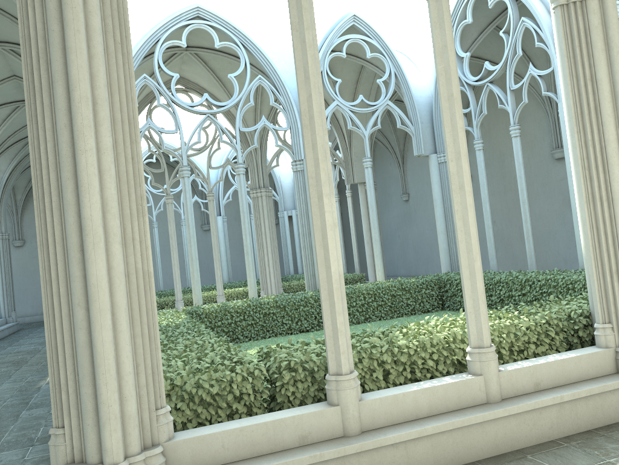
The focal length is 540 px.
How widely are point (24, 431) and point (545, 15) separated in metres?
11.3

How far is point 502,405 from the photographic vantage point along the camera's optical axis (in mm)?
4296

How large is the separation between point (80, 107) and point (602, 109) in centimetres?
446

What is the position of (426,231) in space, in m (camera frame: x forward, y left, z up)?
(23.20, -5.06, 0.04)

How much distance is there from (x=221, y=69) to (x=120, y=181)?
1305cm

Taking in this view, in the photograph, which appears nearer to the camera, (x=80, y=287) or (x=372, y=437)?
(x=80, y=287)

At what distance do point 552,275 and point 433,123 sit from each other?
6085mm

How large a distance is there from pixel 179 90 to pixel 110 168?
14.3m

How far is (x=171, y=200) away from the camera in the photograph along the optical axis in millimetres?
16531

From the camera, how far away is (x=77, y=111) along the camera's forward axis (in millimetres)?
3353

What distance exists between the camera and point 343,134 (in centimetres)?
1855

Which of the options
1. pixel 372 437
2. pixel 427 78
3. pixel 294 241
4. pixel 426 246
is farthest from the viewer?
pixel 294 241

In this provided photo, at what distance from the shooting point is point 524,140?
17.2 metres

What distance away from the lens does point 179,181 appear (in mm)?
29167

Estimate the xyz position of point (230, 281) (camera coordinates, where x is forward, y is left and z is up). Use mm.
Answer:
(25404, 3738, -2306)

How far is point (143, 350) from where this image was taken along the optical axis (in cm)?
358

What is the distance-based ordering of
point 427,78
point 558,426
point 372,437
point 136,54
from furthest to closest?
point 427,78 > point 136,54 > point 558,426 > point 372,437

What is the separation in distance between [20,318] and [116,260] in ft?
86.2

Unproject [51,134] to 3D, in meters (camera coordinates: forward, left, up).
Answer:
(3.47, 1.67, 0.64)

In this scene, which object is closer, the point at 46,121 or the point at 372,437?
the point at 46,121

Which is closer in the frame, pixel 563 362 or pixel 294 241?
pixel 563 362

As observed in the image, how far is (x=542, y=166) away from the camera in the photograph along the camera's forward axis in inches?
653

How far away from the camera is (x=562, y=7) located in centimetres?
509
